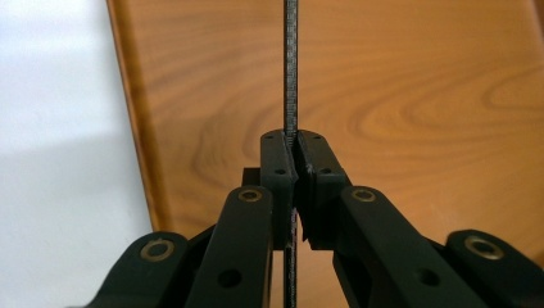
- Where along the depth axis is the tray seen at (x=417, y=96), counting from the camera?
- about 20.6 centimeters
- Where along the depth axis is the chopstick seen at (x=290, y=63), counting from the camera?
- about 9.9 centimeters
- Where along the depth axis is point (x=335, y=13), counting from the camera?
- about 18.6 centimeters
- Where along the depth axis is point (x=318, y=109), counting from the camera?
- about 17.4 centimeters
